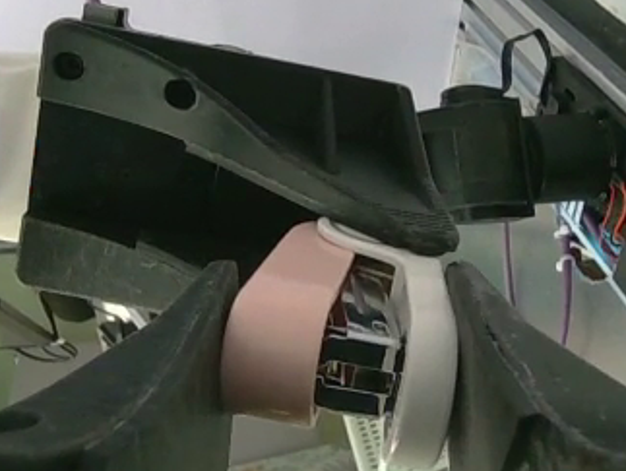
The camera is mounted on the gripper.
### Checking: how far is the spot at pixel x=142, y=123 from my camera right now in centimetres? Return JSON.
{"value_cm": 19.8}

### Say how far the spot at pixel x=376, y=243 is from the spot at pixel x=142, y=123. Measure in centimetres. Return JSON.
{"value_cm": 7.6}

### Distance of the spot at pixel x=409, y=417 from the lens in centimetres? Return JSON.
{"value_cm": 12.3}

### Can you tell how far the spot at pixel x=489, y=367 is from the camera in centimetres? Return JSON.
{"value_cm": 9.3}

